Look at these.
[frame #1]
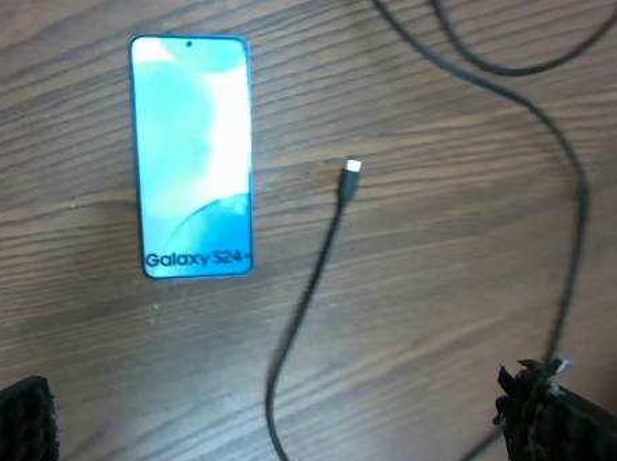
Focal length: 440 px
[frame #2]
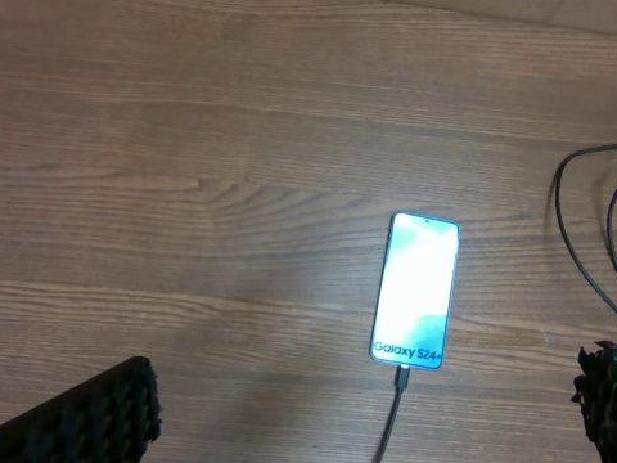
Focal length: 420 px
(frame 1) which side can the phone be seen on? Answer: left
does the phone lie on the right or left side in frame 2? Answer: right
